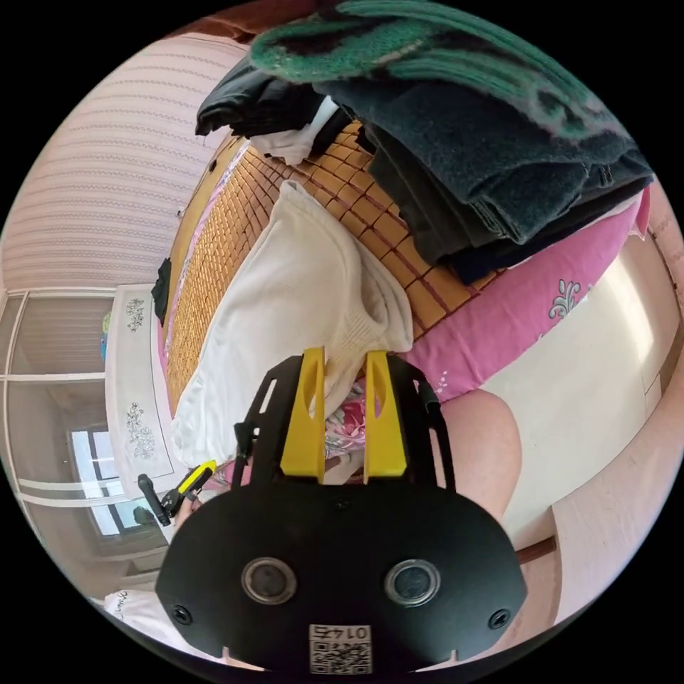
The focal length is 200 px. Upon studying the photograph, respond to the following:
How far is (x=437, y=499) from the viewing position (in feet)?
0.142

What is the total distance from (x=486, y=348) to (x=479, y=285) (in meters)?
0.060

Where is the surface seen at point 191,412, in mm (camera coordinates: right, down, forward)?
(-550, 223, 569)

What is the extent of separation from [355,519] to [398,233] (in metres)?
0.230

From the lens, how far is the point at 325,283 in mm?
212

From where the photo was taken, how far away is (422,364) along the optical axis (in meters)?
0.187

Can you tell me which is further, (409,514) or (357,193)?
(357,193)

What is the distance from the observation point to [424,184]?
0.357 ft

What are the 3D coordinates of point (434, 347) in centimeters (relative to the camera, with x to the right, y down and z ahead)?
(8.7, -0.3, 17.8)

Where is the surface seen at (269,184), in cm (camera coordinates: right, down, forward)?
(-17.1, -38.2, 34.4)

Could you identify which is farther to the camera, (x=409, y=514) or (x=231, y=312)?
(x=231, y=312)

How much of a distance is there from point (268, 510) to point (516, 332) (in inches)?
8.79

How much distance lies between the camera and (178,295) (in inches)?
35.70

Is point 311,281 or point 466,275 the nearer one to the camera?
point 466,275

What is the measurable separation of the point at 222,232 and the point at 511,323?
2.394ft

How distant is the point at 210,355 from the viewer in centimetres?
42.6

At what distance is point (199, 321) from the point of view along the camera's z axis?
60.5cm

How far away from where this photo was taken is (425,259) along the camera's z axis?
0.161m

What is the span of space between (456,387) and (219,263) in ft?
2.095

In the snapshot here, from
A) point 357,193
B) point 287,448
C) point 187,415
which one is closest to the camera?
point 287,448

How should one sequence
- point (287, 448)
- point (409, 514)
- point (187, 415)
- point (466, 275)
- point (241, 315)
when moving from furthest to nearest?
1. point (187, 415)
2. point (241, 315)
3. point (466, 275)
4. point (287, 448)
5. point (409, 514)

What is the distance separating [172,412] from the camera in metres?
1.139

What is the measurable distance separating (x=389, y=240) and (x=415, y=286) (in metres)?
0.062
